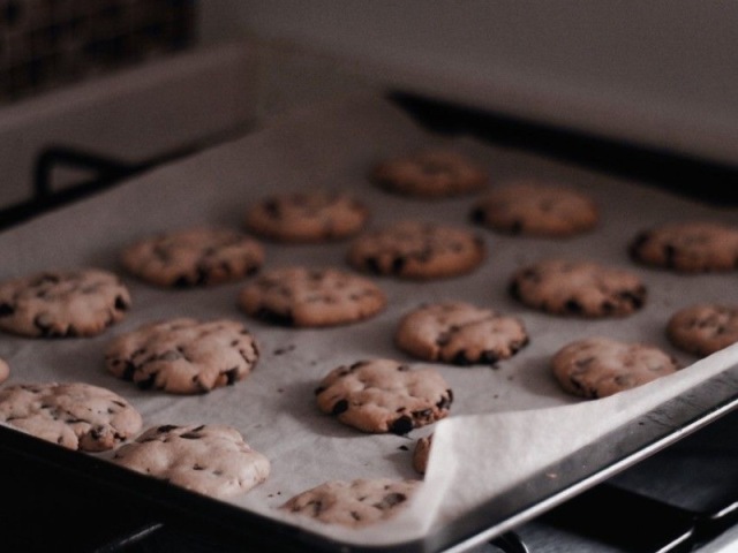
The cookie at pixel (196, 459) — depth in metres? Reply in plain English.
The cookie at pixel (196, 459) is at a depth of 1.00 metres.
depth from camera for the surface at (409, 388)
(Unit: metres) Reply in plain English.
The distance from the camera to the surface at (409, 388) comes out to 1.09 metres.
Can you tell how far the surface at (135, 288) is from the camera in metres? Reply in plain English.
In this image, the depth of the surface at (135, 288) is roughly 1.24 metres.
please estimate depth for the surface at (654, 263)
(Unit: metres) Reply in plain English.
The scene depth at the surface at (654, 263) is 1.28 metres.
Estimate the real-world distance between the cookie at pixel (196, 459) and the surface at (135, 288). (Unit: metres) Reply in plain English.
The estimated distance from the surface at (135, 288) to the cookie at pixel (196, 459) is 0.26 metres.
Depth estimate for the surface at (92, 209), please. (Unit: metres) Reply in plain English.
In this image, the depth of the surface at (92, 209) is roughly 1.28 metres.
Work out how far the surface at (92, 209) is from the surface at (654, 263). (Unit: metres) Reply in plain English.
Measured in 3D, the distance from the surface at (92, 209) to the surface at (654, 263) is 0.34 metres.
